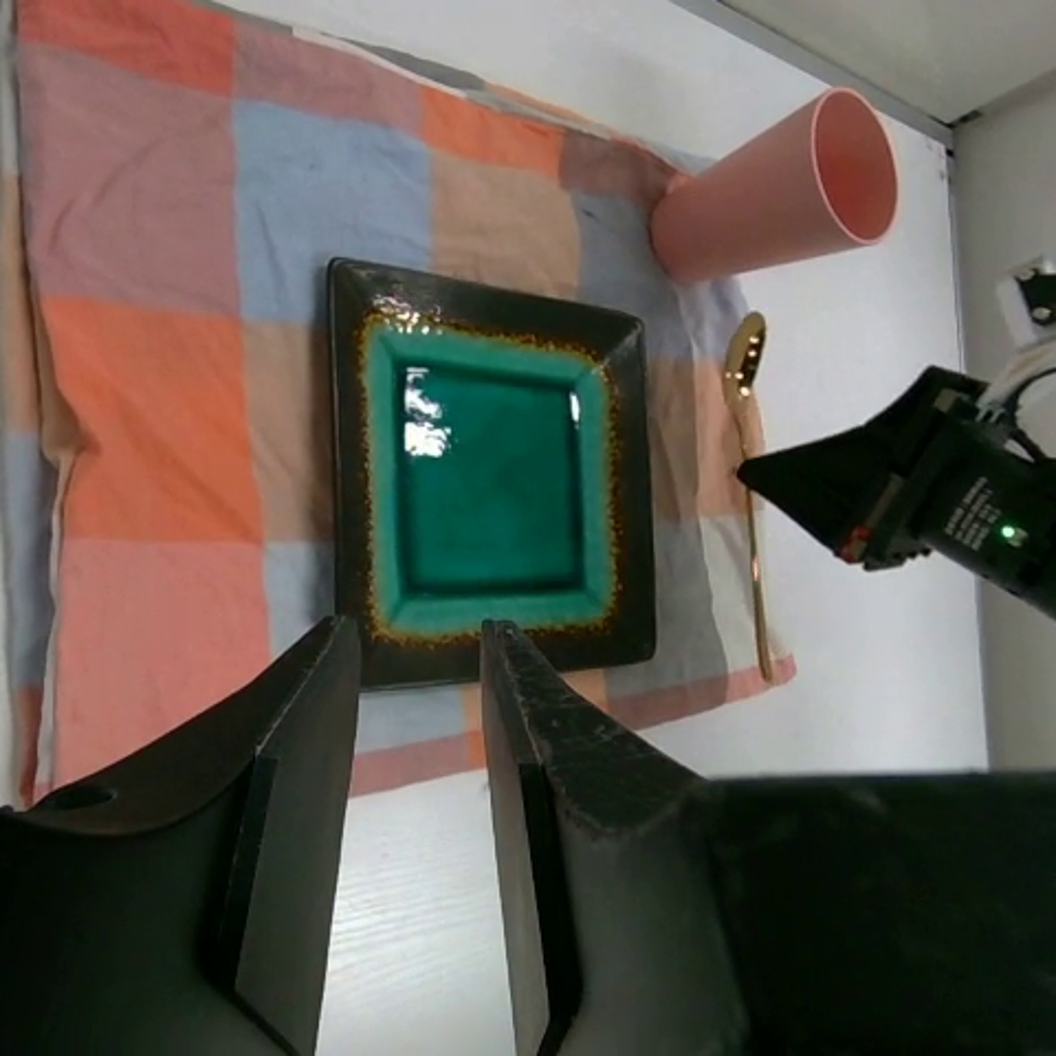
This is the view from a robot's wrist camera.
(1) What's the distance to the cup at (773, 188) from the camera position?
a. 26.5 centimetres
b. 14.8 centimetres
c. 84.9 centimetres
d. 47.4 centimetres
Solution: d. 47.4 centimetres
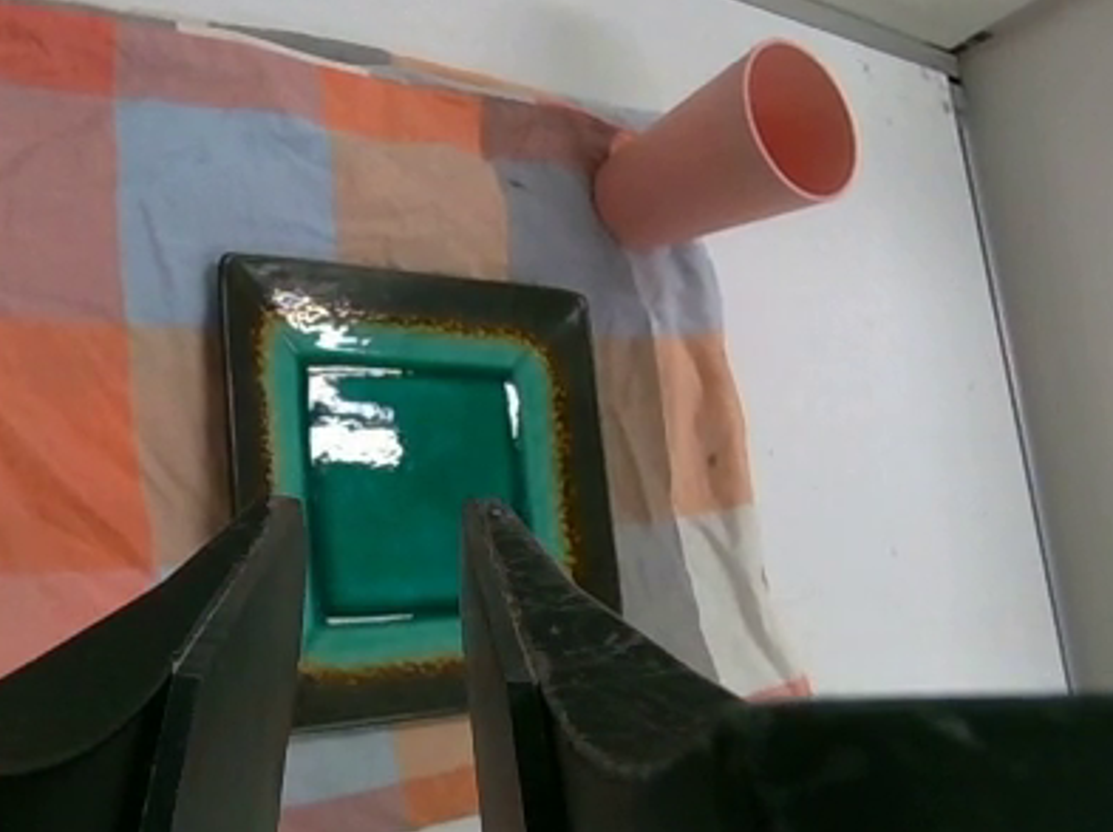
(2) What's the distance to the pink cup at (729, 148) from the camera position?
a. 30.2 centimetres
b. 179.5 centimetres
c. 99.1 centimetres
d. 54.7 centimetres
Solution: d. 54.7 centimetres
